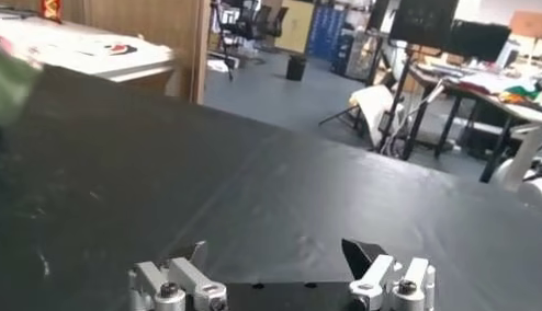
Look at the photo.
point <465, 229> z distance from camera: 46cm.
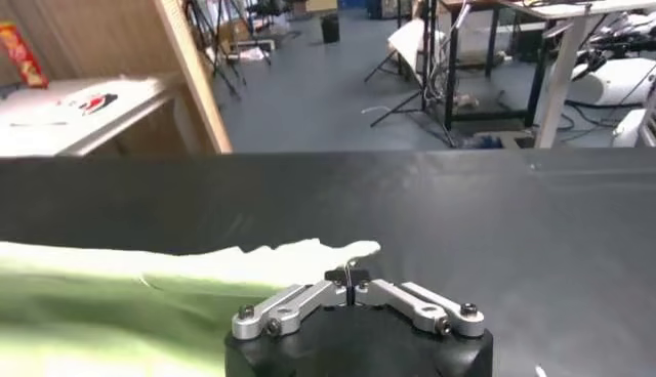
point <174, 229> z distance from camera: 42cm.
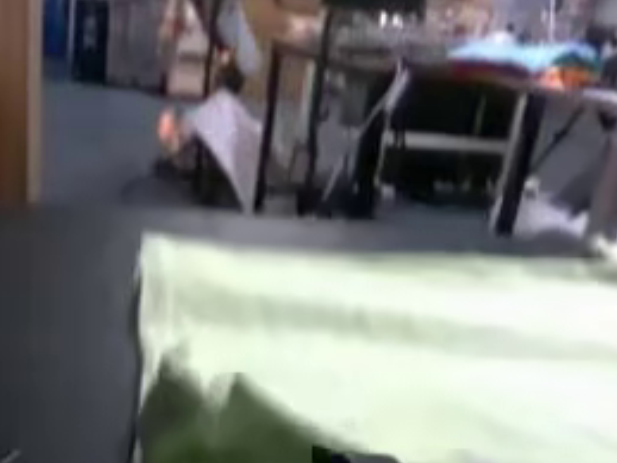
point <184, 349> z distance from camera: 37cm.
